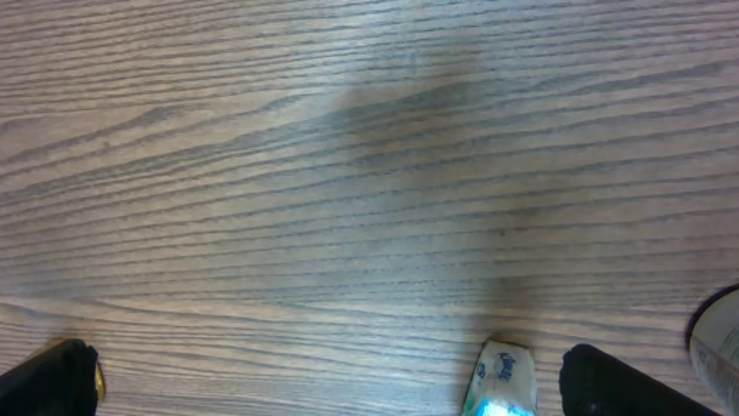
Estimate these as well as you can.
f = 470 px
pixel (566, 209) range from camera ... 235 mm
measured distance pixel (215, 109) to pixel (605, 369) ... 216 mm
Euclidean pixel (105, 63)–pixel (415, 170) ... 178 mm
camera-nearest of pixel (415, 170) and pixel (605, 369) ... pixel (605, 369)
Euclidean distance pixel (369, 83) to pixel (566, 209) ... 115 mm
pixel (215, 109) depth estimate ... 242 mm
